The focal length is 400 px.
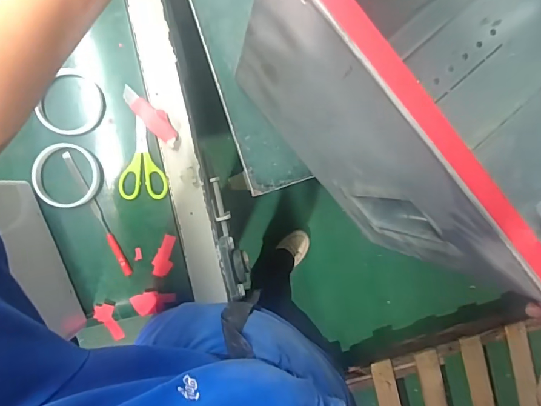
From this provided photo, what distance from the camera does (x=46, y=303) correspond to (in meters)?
0.52

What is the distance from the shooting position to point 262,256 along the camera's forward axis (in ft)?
4.23

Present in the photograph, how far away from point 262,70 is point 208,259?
25.9cm

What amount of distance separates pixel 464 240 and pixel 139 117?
0.41 meters

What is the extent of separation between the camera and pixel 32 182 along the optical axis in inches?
20.10

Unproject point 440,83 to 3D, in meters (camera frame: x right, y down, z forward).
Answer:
(0.244, -0.172, 0.598)

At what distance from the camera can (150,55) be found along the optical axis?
0.53 metres

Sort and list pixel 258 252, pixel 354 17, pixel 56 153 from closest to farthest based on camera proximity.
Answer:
pixel 354 17 < pixel 56 153 < pixel 258 252

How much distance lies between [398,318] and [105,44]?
49.28 inches

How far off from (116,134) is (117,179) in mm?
63

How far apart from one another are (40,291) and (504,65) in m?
0.73

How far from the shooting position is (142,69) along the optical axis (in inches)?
20.77

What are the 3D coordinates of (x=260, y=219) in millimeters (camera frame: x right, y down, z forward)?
(-35, 52, 1312)

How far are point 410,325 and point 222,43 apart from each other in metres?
1.17

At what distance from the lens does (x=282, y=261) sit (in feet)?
4.18

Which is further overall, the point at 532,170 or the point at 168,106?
the point at 168,106

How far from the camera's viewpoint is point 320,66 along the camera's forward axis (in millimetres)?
307

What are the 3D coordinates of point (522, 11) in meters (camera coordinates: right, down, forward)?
(0.370, -0.282, 0.616)

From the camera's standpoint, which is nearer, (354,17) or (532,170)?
(354,17)

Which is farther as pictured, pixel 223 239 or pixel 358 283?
pixel 358 283

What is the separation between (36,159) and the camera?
510 millimetres

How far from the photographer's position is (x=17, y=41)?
0.20 metres

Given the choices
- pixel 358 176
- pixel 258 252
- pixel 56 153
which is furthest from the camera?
pixel 258 252
